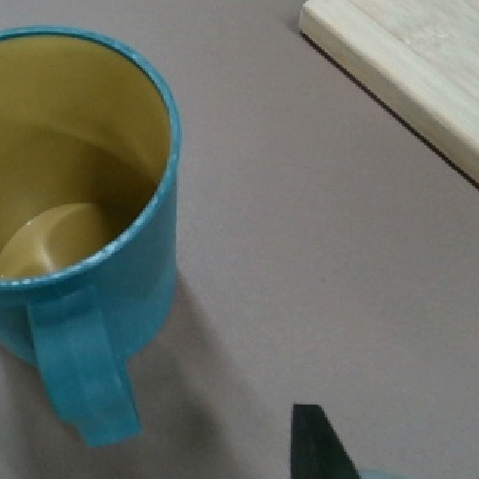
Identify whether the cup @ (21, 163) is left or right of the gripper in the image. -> Left
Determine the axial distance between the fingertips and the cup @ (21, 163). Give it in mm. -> 57 mm
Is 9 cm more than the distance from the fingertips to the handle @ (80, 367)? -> Yes
